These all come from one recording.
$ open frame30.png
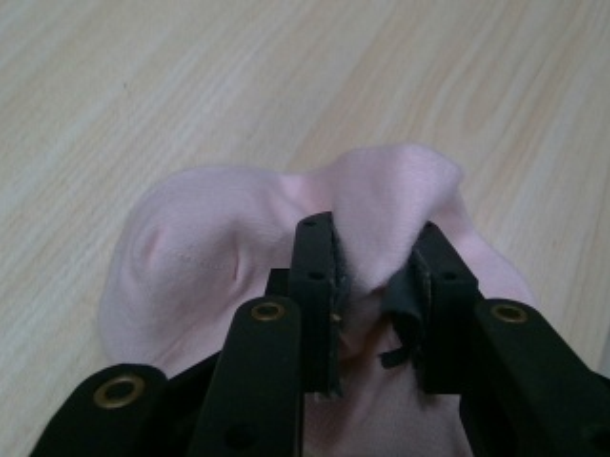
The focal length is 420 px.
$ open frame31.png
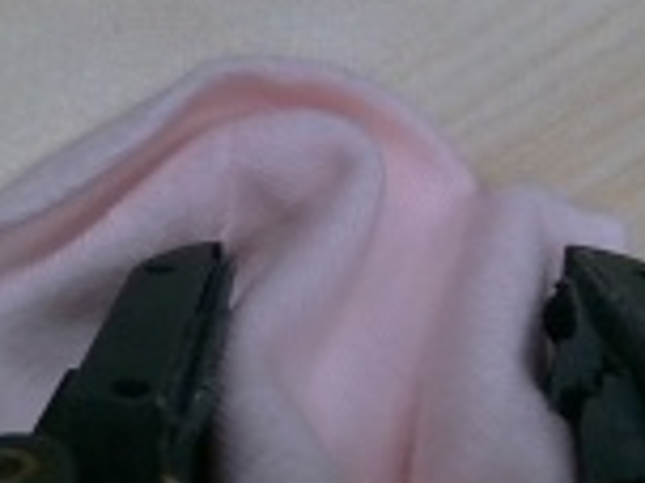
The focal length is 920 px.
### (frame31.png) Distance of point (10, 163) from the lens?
4.7 inches

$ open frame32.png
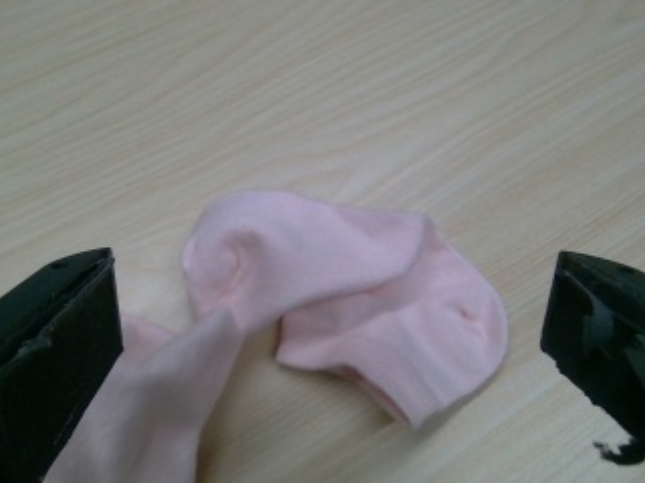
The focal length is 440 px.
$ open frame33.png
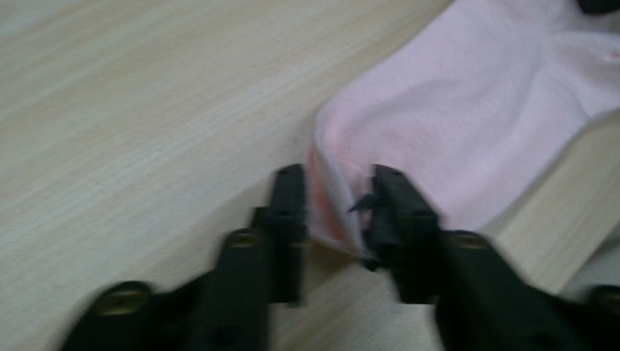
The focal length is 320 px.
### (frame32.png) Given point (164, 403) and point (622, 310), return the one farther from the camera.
point (164, 403)

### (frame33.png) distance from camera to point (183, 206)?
5.0 inches

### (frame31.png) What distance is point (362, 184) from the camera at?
4.1 inches

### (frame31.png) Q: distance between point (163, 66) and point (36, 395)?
2.0 inches

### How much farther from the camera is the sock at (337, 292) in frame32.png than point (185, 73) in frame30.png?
2.3 inches

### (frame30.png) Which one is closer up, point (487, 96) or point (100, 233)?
point (100, 233)

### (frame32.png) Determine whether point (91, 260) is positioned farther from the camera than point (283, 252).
nope

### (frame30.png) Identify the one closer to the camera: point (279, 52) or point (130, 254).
point (130, 254)

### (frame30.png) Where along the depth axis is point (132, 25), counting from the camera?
5.4 inches

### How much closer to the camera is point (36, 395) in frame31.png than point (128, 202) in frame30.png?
0.8 inches

